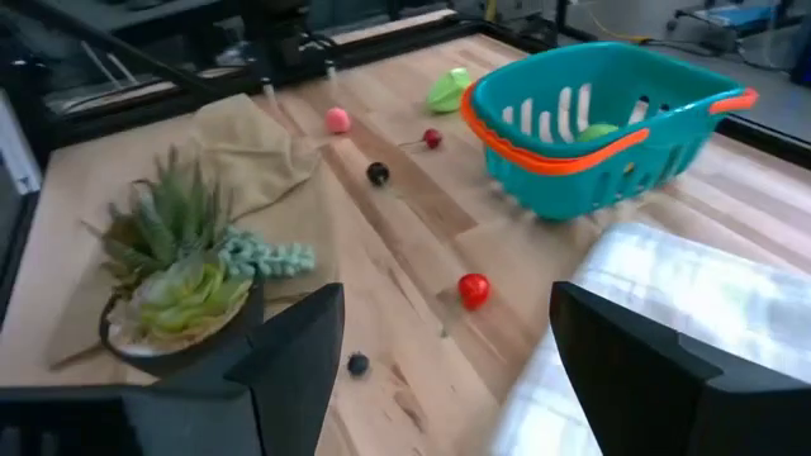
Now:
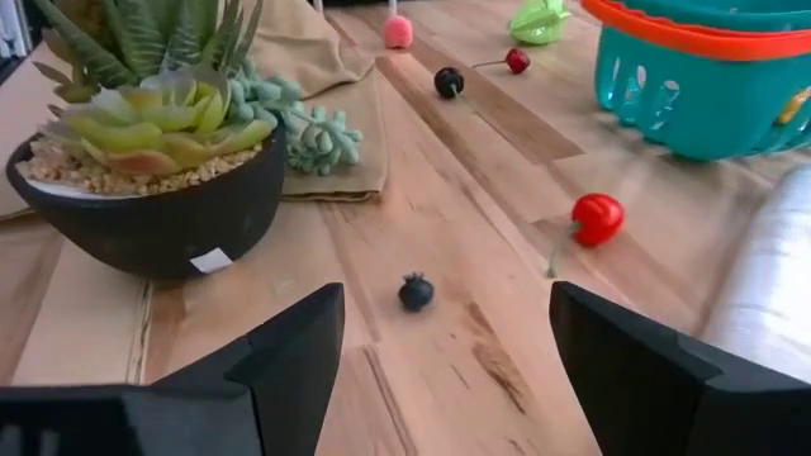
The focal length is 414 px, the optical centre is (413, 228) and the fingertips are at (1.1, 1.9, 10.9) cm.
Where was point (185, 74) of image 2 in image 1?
[194, 261]
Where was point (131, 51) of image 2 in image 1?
[158, 250]
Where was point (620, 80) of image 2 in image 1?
[497, 166]
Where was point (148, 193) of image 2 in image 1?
[189, 344]
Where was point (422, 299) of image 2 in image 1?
[362, 368]
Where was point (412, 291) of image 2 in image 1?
[355, 364]
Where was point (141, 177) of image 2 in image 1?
[183, 340]
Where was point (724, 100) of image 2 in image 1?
[557, 190]
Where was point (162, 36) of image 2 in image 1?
[175, 237]
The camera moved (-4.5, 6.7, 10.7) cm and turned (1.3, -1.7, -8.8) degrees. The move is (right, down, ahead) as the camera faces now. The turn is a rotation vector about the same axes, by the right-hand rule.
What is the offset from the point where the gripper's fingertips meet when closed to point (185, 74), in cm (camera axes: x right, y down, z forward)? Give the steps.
Same point in image 1: (194, 261)
Lens distortion: small
With the camera's turn undone = (194, 261) rotated by (-1.3, 1.7, 8.8) degrees = (206, 237)
Parallax in y = 237 − 74 = 163 px
Pixels from centre = 237 − 228 = 9 px
Depth = (focal length × move down − pixels from centre × move ahead) / parallax = (414 × 6.7 − 9 × 10.7) / 163 = (2773.8 − 96.3) / 163 = 2677.5 / 163 = 16.4 cm
Right of the camera = (x − centre x) × depth / focal length = (185 − 413) × 16.4 / 414 = -9.0 cm
Down from the camera = (y − centre y) × depth / focal length = (74 − 228) × 16.4 / 414 = -6.1 cm
From the fingertips = (right, down, depth) − fingertips = (-9.0, -6.1, 16.4) − (1.1, 1.9, 10.9) = (-10.1, -8.0, 5.5) cm
Between the fingers? no
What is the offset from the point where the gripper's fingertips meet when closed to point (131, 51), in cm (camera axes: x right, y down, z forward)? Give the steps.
Same point in image 1: (158, 250)
Lens distortion: small
With the camera's turn undone = (158, 250) rotated by (-1.3, 1.7, 8.8) degrees = (173, 221)
Parallax in y = 221 − 51 = 170 px
Pixels from centre = 221 − 228 = -7 px
Depth = (focal length × move down − pixels from centre × move ahead) / parallax = (414 × 6.7 − (-7) × 10.7) / 170 = (2773.8 − (-74.9)) / 170 = 2848.7 / 170 = 16.8 cm
Right of the camera ≈ -11.7 cm
Down from the camera ≈ -7.2 cm
From the fingertips = (right, down, depth) − fingertips = (-11.7, -7.2, 16.8) − (1.1, 1.9, 10.9) = (-12.8, -9.1, 5.9) cm
Between the fingers? no
